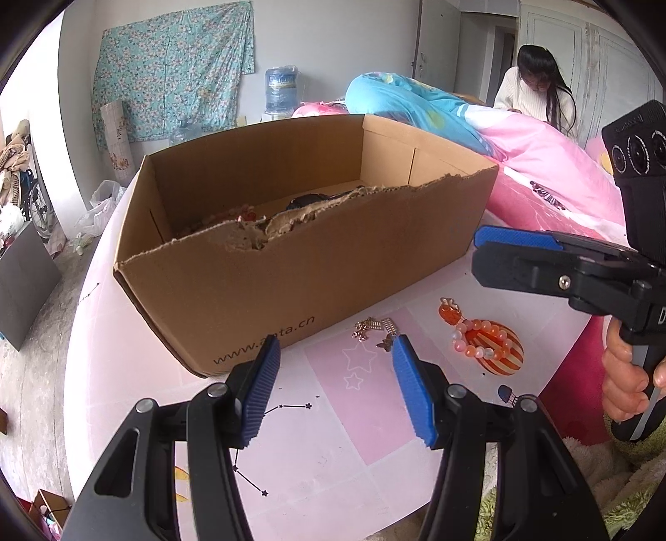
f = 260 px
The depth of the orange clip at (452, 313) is 0.209 metres.
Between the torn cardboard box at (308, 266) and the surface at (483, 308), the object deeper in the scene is the surface at (483, 308).
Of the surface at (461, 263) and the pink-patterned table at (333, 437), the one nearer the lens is the pink-patterned table at (333, 437).
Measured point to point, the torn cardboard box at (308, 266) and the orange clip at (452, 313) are 0.144 metres apart.
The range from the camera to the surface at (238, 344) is 0.148 metres.
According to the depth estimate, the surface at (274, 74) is 1.400 metres from the camera.
